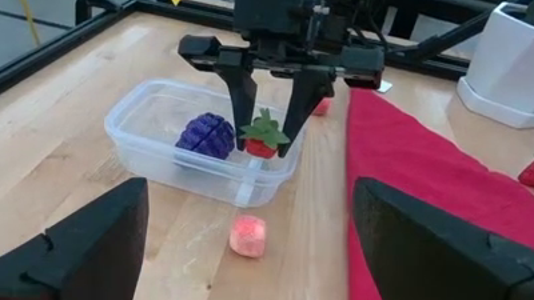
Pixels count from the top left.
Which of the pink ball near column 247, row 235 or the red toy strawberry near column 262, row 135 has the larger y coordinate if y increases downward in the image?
the pink ball
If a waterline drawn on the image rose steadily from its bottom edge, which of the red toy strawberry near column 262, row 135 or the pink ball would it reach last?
the red toy strawberry
